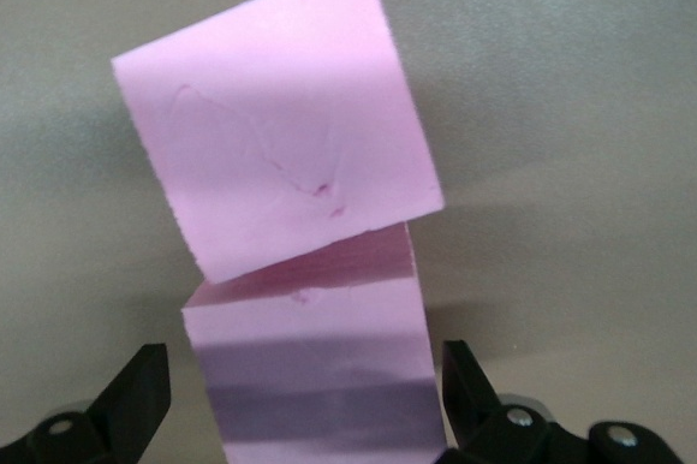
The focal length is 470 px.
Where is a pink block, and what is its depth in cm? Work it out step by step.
Location: (274, 114)
Opposite edges: (153, 164), (405, 80)
Size in pixels = sqrt((405 - 153)**2 + (164 - 80)**2) = 266 px
True size ~ 6.3 cm
Depth = focal length * true size / size in pixels = 470 * 6.3 / 266 = 11.1 cm
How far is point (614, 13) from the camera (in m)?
0.149
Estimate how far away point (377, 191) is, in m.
0.110
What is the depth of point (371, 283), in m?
0.118
